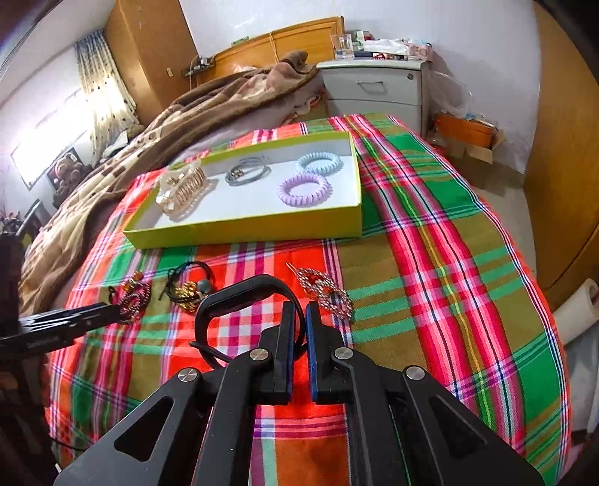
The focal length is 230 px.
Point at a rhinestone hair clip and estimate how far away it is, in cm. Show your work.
Pixel: (329, 291)
Endpoints: (311, 298), (330, 278)
Size in the image = √((330 - 311)² + (298 - 278)²) = 28 px
True size ≈ 2.0 cm
Distance = focal length × true size / size in the image = 230 × 2.0 / 28 = 16.4 cm
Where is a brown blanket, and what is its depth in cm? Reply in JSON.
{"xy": [187, 123], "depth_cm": 57.9}
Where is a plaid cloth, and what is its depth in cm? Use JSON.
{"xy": [430, 261], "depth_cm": 15.4}
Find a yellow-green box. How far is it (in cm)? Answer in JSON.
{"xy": [246, 228], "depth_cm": 19.0}
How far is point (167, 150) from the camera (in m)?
0.543
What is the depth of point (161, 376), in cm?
13.8
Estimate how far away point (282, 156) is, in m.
0.289
